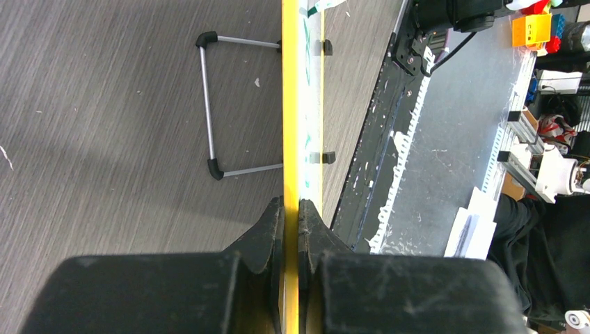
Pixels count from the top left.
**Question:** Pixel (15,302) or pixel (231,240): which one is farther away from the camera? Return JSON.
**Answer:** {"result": "pixel (231,240)"}

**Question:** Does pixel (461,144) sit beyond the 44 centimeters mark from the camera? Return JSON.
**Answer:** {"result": true}

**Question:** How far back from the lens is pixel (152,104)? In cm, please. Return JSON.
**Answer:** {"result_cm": 29.6}

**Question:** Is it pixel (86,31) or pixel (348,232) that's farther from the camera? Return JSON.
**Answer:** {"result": "pixel (348,232)"}

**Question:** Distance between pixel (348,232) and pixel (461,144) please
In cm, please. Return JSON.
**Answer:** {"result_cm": 37.1}

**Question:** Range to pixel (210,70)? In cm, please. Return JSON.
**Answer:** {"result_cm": 32.5}

